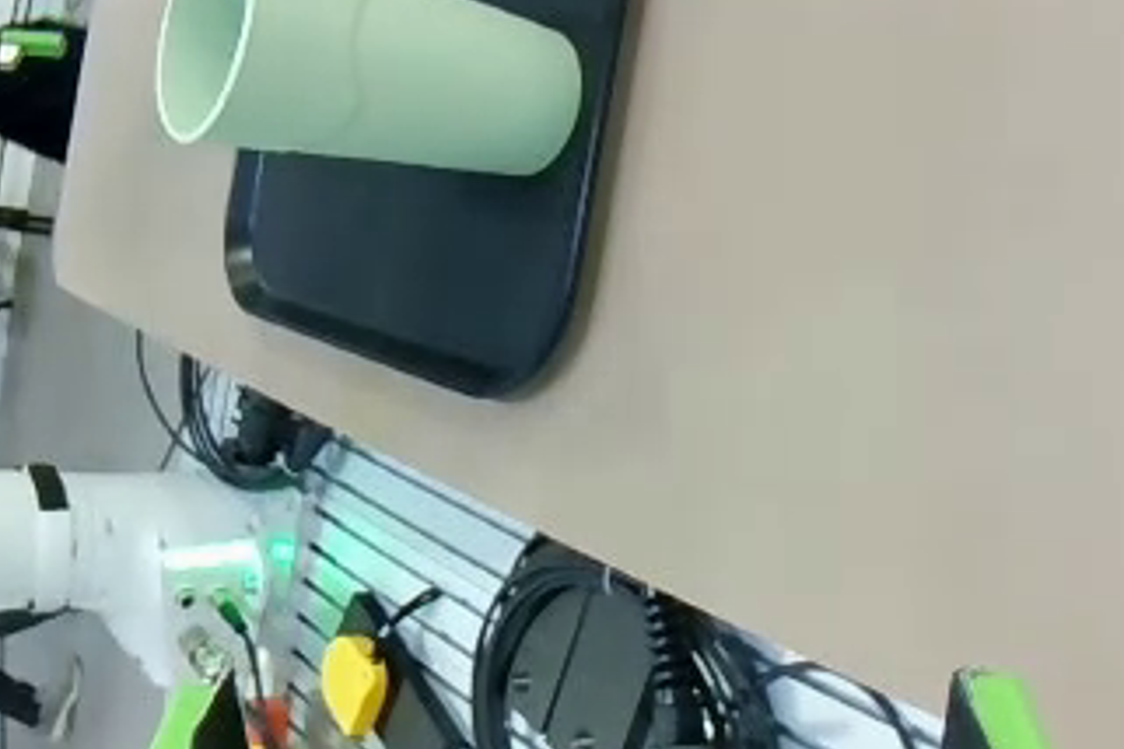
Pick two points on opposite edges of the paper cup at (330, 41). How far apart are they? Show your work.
Physical size ≈ 17.2 cm
Opposite edges: (164, 24), (579, 68)
Apparent size = √((579 − 164)² + (68 − 24)²) = 417 px
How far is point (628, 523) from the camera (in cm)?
49.0
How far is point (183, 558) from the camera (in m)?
0.964
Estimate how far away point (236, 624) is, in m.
0.971
